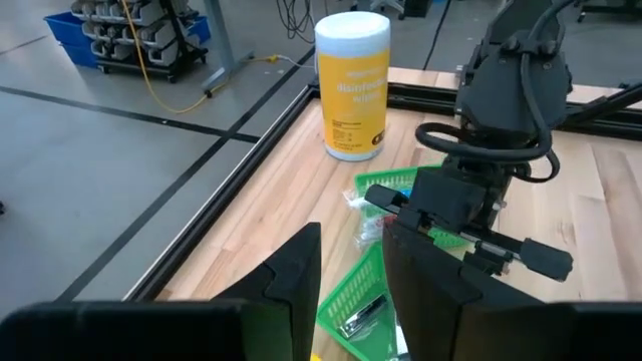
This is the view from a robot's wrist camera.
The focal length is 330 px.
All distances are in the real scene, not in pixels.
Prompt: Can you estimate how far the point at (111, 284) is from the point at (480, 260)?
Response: 1.592m

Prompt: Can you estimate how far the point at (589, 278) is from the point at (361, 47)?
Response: 0.394m

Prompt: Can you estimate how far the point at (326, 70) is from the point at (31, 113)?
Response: 3.166m

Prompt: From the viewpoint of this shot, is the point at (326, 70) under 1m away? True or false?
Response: True

